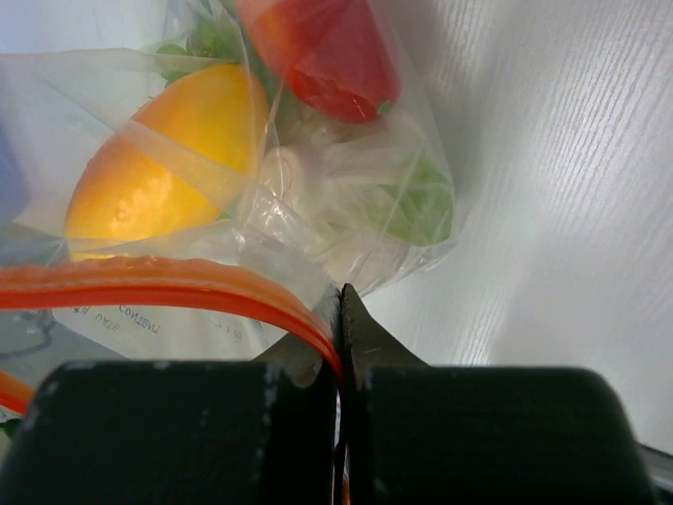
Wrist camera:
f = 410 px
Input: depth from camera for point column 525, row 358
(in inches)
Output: 12.0 in.
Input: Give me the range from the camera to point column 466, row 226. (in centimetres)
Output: 26.3 cm.
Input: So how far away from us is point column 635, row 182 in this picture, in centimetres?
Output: 21.8 cm.
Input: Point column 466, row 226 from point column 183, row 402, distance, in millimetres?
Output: 253 mm.
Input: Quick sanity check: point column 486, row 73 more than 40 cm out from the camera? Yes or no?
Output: No.
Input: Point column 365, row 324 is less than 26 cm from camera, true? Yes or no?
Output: Yes.
